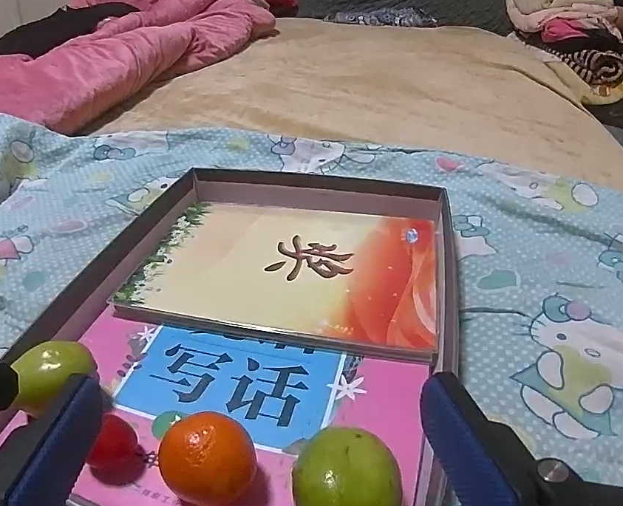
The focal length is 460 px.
The surface at x=486, y=168 and the pink quilt at x=123, y=55 sit about sixty-five centimetres from each other.
The distance between the lens and the pink quilt at x=123, y=55 is seventy-two centimetres.
The distance from the camera to the surface at x=486, y=168 is forty-four centimetres.
Along the viewing axis, the surface at x=274, y=346 lies beyond the surface at x=375, y=472 by ten centimetres.
The z-distance from the camera to the surface at x=418, y=338 is twenty-four centimetres.
The real-world distance between the surface at x=449, y=176 and the surface at x=375, y=472 is approximately thirty-four centimetres.
The depth of the surface at x=449, y=176 is forty-three centimetres.
Taking depth into account, the surface at x=274, y=346 and the surface at x=418, y=338 are eight centimetres apart.
